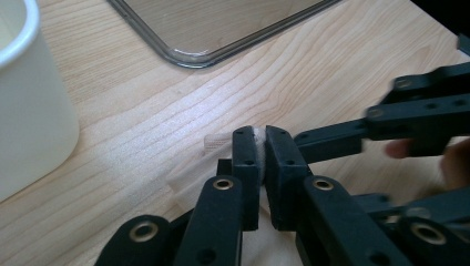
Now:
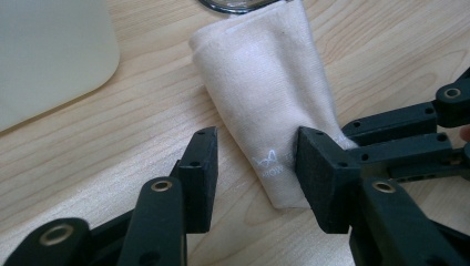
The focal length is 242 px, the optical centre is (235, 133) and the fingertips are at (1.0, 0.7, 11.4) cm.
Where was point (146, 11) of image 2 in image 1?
[101, 66]
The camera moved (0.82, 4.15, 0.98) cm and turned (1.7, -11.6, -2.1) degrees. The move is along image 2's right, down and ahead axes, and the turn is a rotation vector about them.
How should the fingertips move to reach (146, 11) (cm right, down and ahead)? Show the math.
Same point in image 1: (101, 66)
Lens distortion: small
Corrected for the turn = (101, 66) rotated by (-1.7, 11.6, 2.1) degrees = (162, 75)
Parallax in y = 75 - 11 = 64 px
Pixels from centre = 75 - 133 = -58 px
Depth = (focal length * move down - pixels from centre * move ahead) / parallax = (242 * 4.15 - (-58) * 0.98) / 64 = (1004.3 - (-56.84)) / 64 = 1061.14 / 64 = 16.6 cm
Right of the camera = (x - centre x) * depth / focal length = (146 - 235) * 16.6 / 242 = -6.1 cm
Down from the camera = (y - centre y) * depth / focal length = (11 - 133) * 16.6 / 242 = -8.4 cm
From the fingertips = (right, down, depth) - fingertips = (-6.1, -8.4, 16.6) - (1.0, 0.7, 11.4) = (-7.1, -9.1, 5.2) cm
Would the fingertips close on that exact spot? no
